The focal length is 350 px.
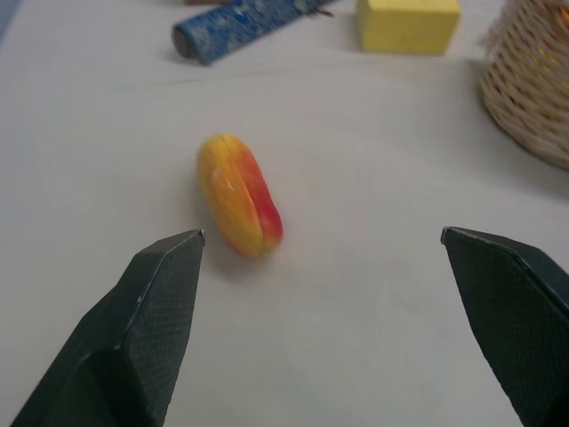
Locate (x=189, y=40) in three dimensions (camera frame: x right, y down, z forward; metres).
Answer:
(-0.102, -0.198, 0.385)

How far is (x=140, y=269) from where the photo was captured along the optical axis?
70mm

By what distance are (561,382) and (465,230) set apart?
4.1 centimetres

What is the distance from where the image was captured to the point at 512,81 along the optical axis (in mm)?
303

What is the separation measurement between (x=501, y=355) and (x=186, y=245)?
0.248 ft

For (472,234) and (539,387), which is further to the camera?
(472,234)

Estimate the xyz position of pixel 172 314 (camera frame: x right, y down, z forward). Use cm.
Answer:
(-2.3, 2.0, 7.5)

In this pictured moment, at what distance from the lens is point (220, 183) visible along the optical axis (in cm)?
24.4

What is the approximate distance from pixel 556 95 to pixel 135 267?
33.6cm

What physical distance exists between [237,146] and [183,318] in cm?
20.3

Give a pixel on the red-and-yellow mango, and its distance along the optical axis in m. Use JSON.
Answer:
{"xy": [239, 193], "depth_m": 0.239}

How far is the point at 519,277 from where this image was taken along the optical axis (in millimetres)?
68

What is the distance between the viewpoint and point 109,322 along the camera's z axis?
59 millimetres

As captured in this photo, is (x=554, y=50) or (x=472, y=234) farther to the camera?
(x=554, y=50)

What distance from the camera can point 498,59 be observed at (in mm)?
320

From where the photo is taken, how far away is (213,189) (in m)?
0.246

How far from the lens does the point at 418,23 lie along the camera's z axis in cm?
38.2

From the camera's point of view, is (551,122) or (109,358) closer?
(109,358)
